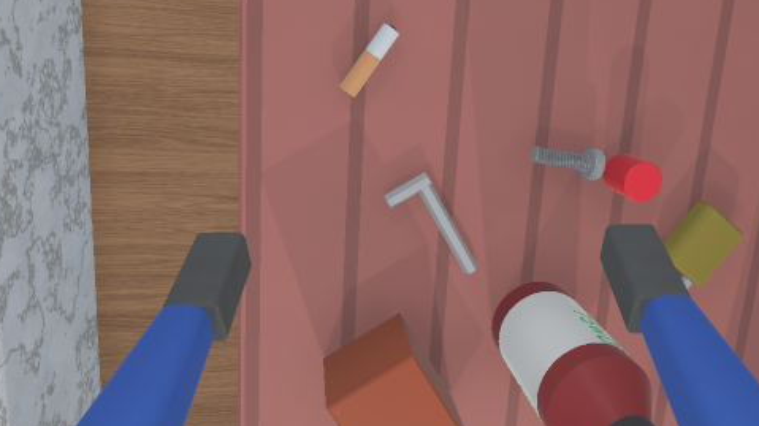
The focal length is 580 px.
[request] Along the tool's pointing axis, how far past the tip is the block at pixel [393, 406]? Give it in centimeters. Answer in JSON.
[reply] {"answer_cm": 10.7}
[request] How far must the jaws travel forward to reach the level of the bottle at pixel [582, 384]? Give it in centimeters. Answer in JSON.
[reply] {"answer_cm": 9.2}
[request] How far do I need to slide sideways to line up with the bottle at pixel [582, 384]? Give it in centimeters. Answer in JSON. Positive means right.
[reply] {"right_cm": 8.0}
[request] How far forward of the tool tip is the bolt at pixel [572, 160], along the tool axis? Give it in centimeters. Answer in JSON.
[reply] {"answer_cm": 20.7}
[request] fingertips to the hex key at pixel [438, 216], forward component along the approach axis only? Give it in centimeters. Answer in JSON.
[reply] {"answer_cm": 18.6}
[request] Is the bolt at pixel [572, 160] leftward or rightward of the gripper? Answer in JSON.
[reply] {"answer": "right"}
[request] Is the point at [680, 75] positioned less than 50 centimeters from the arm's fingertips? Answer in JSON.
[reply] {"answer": true}
